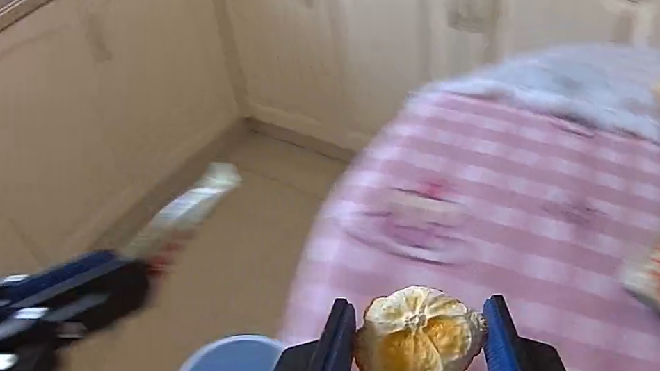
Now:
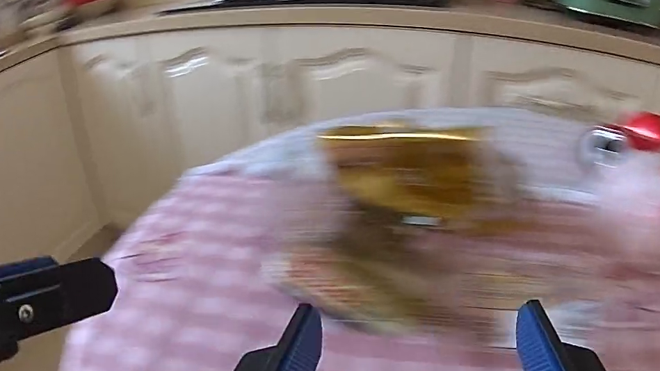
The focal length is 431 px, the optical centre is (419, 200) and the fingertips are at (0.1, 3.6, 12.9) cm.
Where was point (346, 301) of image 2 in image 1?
out of view
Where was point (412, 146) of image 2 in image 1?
out of view
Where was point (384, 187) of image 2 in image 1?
out of view
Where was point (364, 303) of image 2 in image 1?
out of view
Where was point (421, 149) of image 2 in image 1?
out of view
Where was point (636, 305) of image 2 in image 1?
out of view
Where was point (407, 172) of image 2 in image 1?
out of view
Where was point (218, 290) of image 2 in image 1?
[539, 292]
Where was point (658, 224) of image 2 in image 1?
out of view
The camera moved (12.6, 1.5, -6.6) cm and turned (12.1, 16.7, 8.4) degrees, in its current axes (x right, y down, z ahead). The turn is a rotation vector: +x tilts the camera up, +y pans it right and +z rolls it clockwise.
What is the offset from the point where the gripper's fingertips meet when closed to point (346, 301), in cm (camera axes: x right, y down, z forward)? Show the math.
In image 1: out of view, so can't triangulate
Depth ≈ 21.8 cm
Right of the camera ≈ -3.8 cm
Down from the camera ≈ 5.3 cm
From the fingertips = (right, down, depth) - fingertips = (-3.8, 5.3, 21.8) - (0.1, 3.6, 12.9) = (-3.9, 1.7, 8.9) cm
If I closed now, would that point be between the fingertips? no
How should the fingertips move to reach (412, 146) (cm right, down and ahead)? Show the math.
In image 1: out of view, so can't triangulate
Depth ≈ 24.9 cm
Right of the camera = (x - centre x) × depth / focal length = (412 - 419) × 24.9 / 431 = -0.4 cm
Down from the camera = (y - centre y) × depth / focal length = (146 - 200) × 24.9 / 431 = -3.1 cm
From the fingertips = (right, down, depth) - fingertips = (-0.4, -3.1, 24.9) - (0.1, 3.6, 12.9) = (-0.5, -6.7, 12.0) cm
If I closed now, would that point be between the fingertips? no
